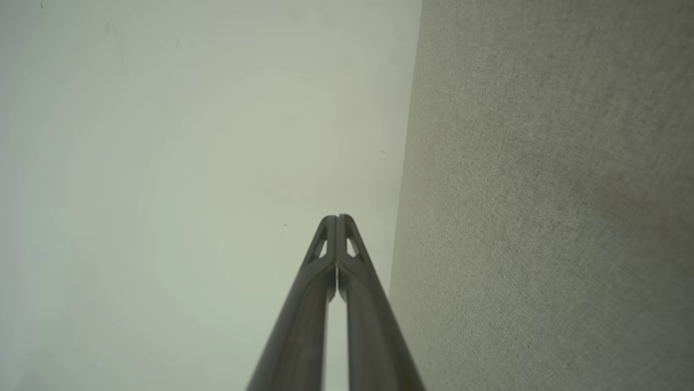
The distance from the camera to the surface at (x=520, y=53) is 6.7 inches.
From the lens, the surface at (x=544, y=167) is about 6.2 inches away.
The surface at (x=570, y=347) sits 5.8 inches from the camera.
